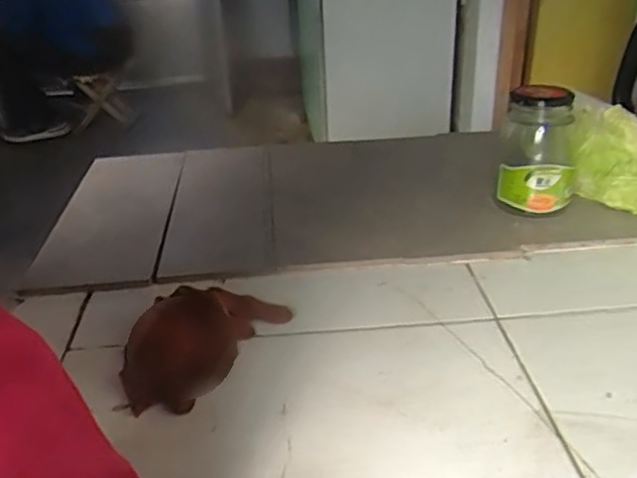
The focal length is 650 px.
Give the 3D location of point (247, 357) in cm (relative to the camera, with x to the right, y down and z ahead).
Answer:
(-6.2, 10.4, 56.8)

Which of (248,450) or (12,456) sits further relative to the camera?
(248,450)

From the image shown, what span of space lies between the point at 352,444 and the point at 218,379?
0.123m

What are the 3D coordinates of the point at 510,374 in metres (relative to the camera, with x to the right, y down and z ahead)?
(0.160, 0.113, 0.543)

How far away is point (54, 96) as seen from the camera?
2.684 m

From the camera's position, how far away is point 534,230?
76.6 cm

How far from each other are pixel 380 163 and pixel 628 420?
0.567 meters

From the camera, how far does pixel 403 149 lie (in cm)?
102.9

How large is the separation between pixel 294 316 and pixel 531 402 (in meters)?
0.222

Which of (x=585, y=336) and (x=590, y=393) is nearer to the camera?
(x=590, y=393)

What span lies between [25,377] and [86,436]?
1.76 inches

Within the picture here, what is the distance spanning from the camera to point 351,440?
0.485 meters

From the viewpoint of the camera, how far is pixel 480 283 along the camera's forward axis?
664 mm

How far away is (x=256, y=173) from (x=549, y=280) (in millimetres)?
426

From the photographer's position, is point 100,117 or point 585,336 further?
point 100,117

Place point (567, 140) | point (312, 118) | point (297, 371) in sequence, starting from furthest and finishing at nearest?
point (312, 118) → point (567, 140) → point (297, 371)

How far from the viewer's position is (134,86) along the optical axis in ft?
8.927

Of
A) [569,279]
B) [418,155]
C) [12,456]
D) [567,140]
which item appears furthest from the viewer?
[418,155]

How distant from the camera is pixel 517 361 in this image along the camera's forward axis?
557 mm

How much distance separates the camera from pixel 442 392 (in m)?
0.524

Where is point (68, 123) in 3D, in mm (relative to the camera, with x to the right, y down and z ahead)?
(-1034, -479, 2693)

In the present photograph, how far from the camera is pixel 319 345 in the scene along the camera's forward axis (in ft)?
1.920

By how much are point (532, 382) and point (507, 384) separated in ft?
0.068
